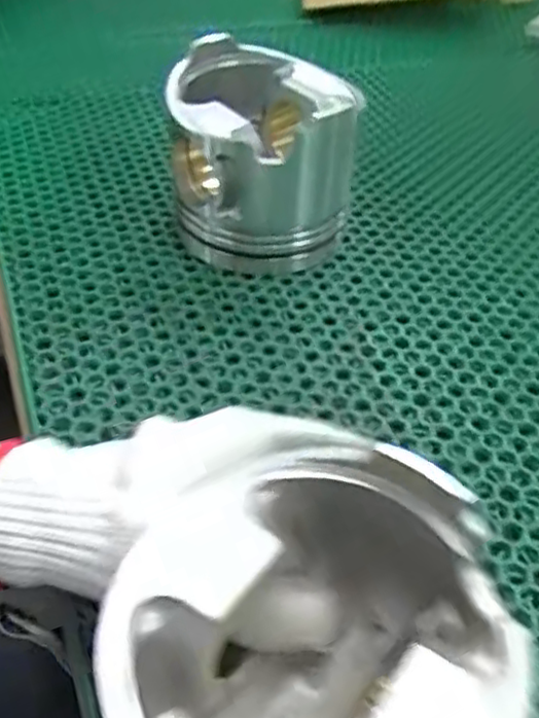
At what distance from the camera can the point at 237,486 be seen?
0.218 m

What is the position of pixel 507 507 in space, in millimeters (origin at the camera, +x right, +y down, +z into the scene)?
(109, 68, 322)

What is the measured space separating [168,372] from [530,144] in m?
0.466

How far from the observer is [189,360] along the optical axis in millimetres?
381

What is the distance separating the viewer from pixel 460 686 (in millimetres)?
185

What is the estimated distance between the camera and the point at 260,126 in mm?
467

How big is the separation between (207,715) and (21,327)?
250mm

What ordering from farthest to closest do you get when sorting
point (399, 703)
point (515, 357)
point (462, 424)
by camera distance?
point (515, 357), point (462, 424), point (399, 703)

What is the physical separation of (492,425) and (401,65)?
0.446m

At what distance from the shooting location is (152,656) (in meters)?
0.200

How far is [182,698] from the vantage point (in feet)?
0.677

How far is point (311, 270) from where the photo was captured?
0.440 meters

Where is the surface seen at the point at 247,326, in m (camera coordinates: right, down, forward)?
(-0.013, -0.018, 0.402)

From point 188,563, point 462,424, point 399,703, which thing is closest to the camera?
point 399,703

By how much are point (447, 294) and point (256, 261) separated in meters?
0.119

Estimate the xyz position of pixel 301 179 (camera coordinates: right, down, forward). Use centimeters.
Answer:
(1.8, -10.2, 40.2)

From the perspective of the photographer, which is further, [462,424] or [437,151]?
[437,151]

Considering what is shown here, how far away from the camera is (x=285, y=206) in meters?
0.414

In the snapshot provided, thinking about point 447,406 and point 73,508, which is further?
point 447,406

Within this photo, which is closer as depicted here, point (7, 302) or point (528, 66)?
point (7, 302)

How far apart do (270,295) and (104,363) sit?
0.355 feet

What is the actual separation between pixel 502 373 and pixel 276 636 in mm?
225

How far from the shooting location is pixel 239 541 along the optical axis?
21.0cm
